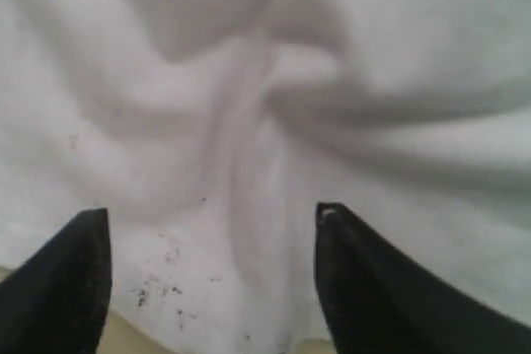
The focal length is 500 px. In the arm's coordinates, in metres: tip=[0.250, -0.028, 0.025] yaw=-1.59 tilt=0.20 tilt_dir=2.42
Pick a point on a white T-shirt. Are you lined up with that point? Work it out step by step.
White T-shirt: pixel (203, 64)
Spot straight below the gripper: (226, 152)
Offset right in the image: about -0.008 m
Offset up in the image: about 0.029 m
Image right, in the arm's axes = (cos(yaw), sin(yaw)) = (cos(-1.59), sin(-1.59)) = (-0.019, -1.000)
Image up, in the arm's axes = (-sin(yaw), cos(yaw)) = (1.000, -0.019)
Move = offset right * image right + offset up * image up = -0.008 * (-0.019, -1.000) + 0.029 * (1.000, -0.019) = (0.029, 0.007) m
Target = tip + move = (0.250, -0.028) + (0.029, 0.007) = (0.279, -0.021) m
Length of the move = sqrt(0.029^2 + 0.007^2) = 0.030 m
Lined up (within 0.02 m)? 0.030 >= 0.02, so no
